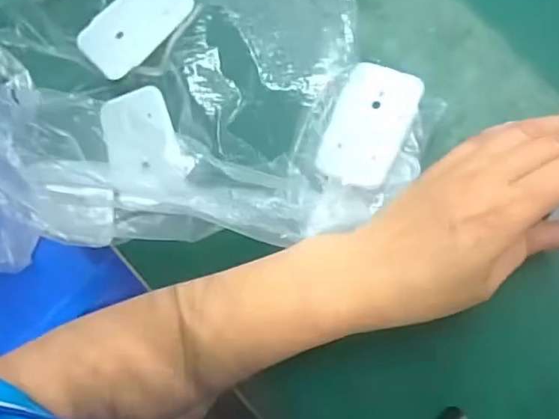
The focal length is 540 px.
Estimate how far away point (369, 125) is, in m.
0.295
